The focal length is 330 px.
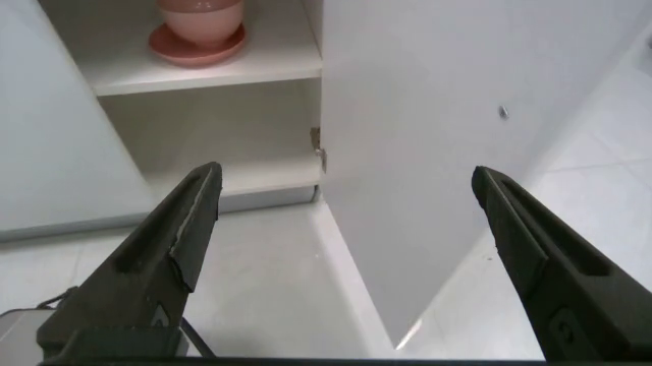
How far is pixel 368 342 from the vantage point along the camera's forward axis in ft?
2.27

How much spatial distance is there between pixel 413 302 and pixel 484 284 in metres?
0.39

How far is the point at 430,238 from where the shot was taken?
1.260 feet

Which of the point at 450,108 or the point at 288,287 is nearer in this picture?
the point at 450,108

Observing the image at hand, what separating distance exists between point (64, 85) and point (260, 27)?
358 millimetres

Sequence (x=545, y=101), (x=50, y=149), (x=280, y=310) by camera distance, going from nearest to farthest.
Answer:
(x=545, y=101), (x=50, y=149), (x=280, y=310)

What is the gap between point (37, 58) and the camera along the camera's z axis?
0.47m

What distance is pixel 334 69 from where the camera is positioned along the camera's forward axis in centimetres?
53.0

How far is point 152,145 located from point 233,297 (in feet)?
1.45

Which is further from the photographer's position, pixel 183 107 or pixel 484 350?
pixel 183 107

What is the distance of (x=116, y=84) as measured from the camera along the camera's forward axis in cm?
54.6

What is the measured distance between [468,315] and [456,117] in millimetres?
602

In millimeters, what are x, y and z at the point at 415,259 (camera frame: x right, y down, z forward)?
(121, 100, 435)

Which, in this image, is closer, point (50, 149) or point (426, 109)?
point (426, 109)

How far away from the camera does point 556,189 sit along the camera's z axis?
3.139 ft

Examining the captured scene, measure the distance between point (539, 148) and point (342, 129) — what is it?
0.37 meters

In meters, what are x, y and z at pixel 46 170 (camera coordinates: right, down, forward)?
(-0.512, -0.026, 0.616)

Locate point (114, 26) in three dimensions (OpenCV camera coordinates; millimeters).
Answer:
(-415, -316, 663)

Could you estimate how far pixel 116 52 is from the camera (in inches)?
23.78

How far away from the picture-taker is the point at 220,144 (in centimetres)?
86.4

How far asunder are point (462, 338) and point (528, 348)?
0.14 metres

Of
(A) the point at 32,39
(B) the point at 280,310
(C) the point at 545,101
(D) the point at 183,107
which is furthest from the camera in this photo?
(D) the point at 183,107

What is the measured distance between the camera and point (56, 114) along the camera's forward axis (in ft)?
1.76
